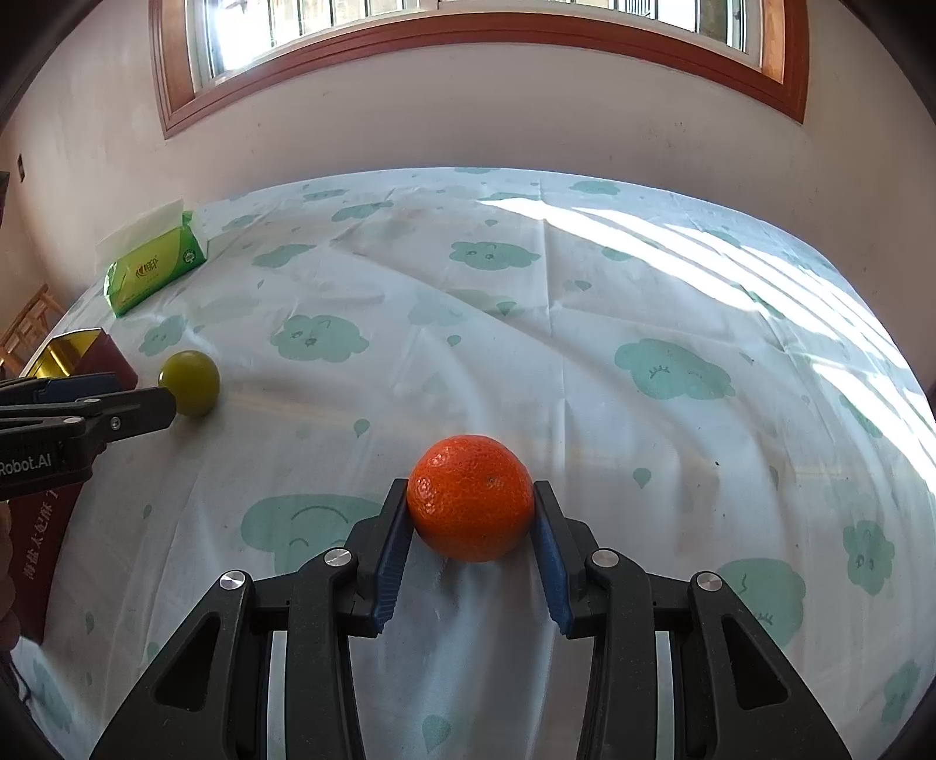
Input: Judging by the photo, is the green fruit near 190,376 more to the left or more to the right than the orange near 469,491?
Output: left
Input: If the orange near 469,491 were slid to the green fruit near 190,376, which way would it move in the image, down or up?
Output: up
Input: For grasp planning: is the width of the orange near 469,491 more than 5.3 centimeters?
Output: no
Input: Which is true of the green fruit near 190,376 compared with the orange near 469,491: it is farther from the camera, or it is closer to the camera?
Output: farther
